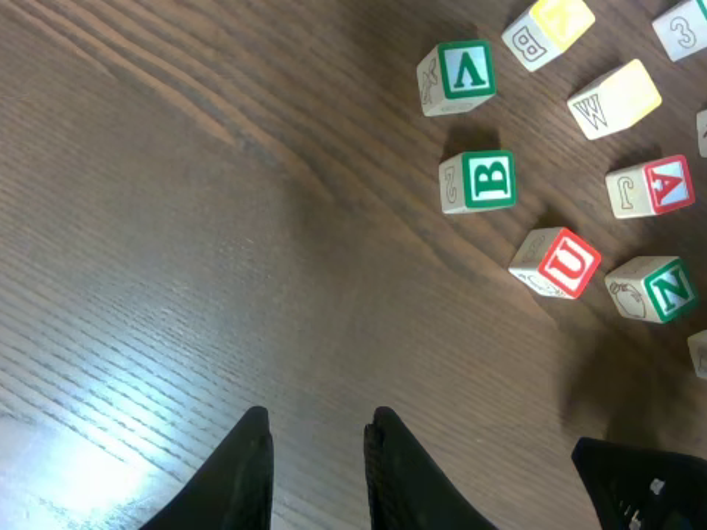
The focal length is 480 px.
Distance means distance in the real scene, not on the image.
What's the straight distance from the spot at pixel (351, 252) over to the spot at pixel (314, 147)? Looks like 6.3 cm.
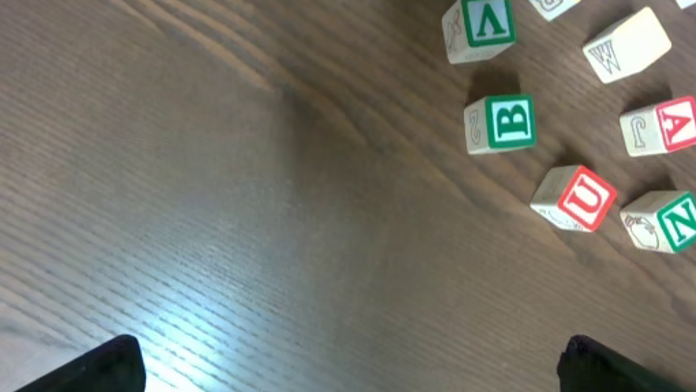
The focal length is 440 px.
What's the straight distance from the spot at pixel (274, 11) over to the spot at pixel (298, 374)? Looks like 21.9 cm.
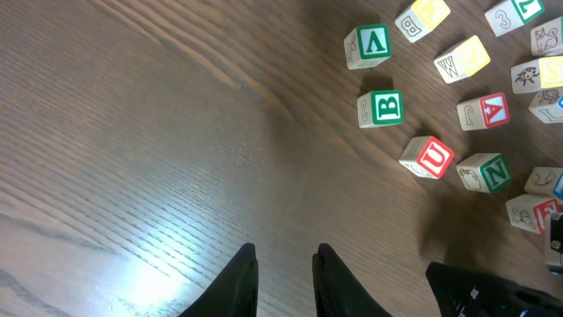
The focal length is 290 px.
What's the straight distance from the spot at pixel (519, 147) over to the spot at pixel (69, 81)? Looks like 45.3 cm.
